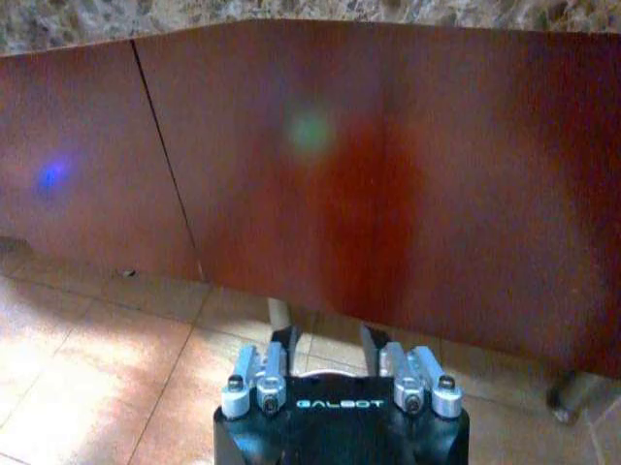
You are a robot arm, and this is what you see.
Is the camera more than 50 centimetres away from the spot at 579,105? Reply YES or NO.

NO.

